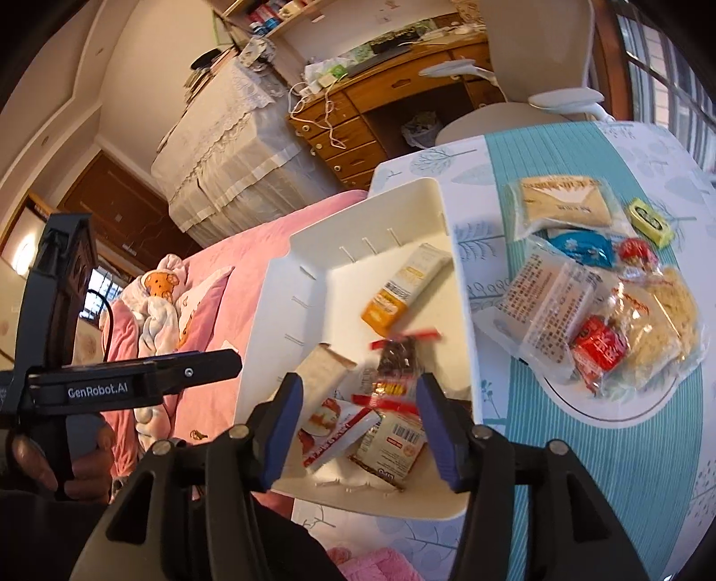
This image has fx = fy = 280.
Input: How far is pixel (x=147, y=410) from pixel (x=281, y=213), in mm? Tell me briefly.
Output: Straight-line distance, pixel (x=147, y=410) to pixel (x=281, y=213): 1378 millimetres.
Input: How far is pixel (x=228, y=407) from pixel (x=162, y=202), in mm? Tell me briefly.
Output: Straight-line distance, pixel (x=228, y=407) to pixel (x=162, y=202): 3267 millimetres.
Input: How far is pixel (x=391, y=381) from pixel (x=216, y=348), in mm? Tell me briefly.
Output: Straight-line distance, pixel (x=391, y=381) to pixel (x=216, y=348): 725 millimetres.
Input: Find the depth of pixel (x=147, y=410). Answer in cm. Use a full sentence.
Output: Pixel (x=147, y=410) has a depth from the camera of 71.4 centimetres.
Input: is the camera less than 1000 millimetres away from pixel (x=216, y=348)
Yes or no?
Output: Yes.
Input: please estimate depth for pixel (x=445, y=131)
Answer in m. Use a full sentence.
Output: The estimated depth of pixel (x=445, y=131) from the camera is 0.779 metres.
